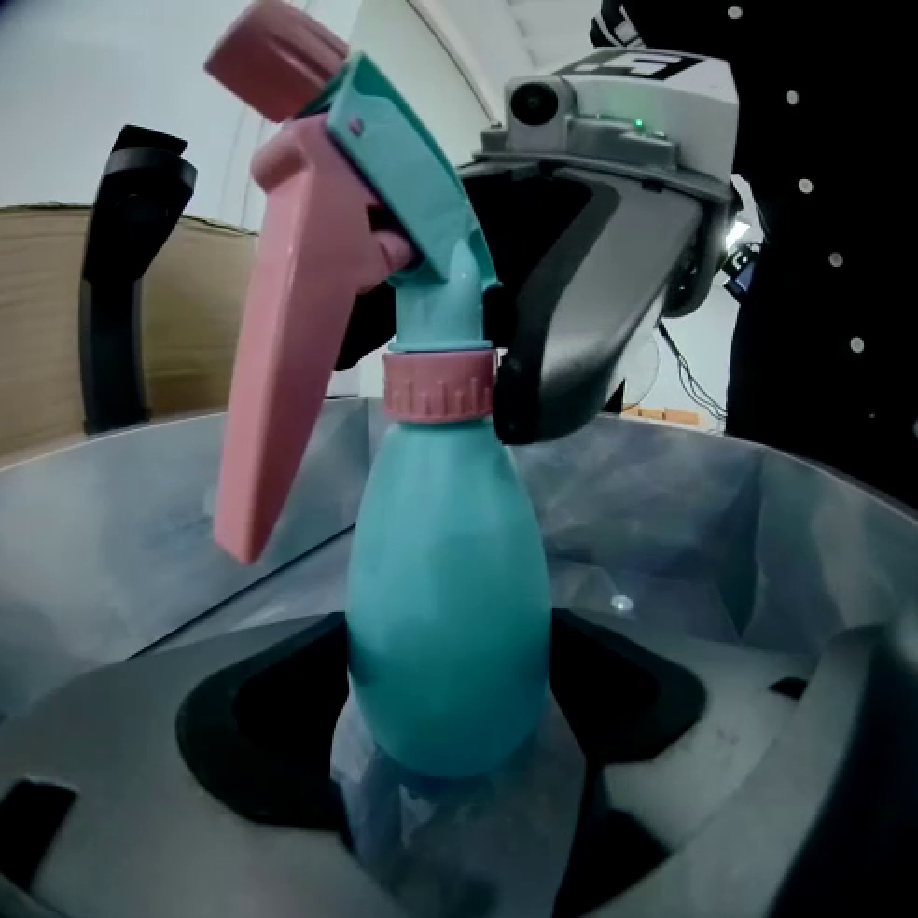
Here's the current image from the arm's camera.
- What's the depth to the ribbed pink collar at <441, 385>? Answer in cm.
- Its depth is about 4.5 cm.
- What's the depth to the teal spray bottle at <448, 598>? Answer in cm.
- Its depth is about 4.7 cm.
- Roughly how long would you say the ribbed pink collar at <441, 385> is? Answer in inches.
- 0.8 in or so.
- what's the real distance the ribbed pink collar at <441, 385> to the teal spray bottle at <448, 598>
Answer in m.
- Around 0.036 m, point to point.
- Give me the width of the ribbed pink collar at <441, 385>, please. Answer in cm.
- About 1.2 cm.
